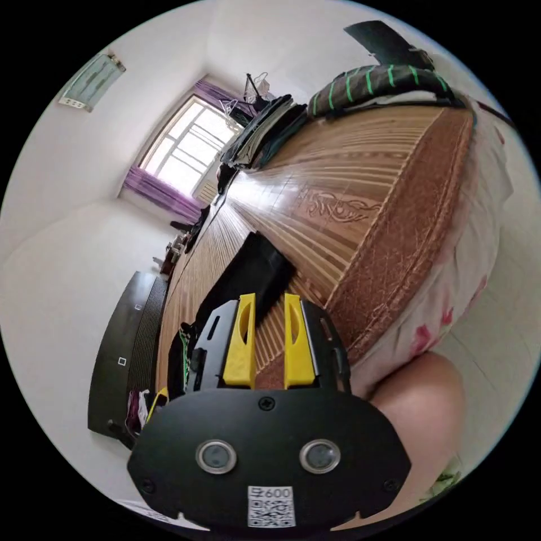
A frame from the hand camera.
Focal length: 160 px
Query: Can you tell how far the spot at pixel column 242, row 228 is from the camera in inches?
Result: 21.5
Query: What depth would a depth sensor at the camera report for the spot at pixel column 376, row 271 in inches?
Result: 5.3
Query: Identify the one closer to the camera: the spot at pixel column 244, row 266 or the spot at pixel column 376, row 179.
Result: spot at pixel column 376, row 179
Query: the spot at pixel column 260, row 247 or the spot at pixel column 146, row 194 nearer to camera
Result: spot at pixel column 260, row 247
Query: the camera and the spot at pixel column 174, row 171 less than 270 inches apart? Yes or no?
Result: yes
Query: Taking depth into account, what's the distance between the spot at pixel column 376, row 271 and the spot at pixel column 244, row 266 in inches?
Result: 11.6
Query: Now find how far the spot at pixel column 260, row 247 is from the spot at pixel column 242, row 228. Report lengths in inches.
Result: 9.0
